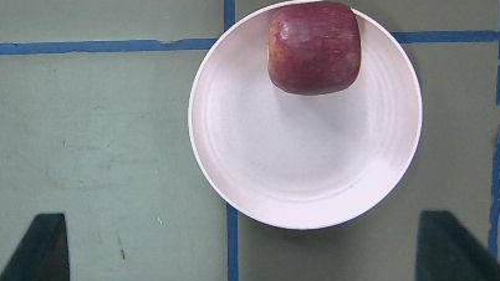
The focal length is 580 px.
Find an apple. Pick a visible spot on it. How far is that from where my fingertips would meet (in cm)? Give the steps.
Where the fingertips would meet: pixel (241, 228), depth ≈ 15.9 cm
Apple: pixel (315, 36), depth ≈ 43.4 cm
Ahead = object depth − fingertip depth = 43.4 − 15.9 = 27.5 cm
Right of the fingertips ≈ 7.5 cm
Down from the fingertips ≈ -7.6 cm
Straight-line distance = √(ahead² + right² + down²) = √(27.5² + 7.5² + (-7.6)²) = 29.5 cm
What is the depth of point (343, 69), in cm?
43.3
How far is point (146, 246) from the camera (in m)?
0.539
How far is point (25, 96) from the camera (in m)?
0.519
